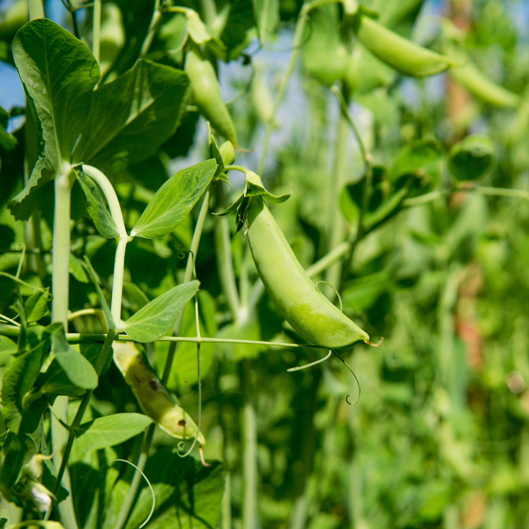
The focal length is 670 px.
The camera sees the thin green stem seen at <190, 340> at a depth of 28.2 centimeters.
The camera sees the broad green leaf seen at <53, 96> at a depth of 28.9 centimeters.
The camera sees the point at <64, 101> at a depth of 29.2 centimeters.
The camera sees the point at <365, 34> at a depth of 39.3 centimeters.
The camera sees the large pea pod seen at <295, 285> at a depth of 28.3 centimeters.
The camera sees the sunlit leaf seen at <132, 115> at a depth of 32.1 centimeters.
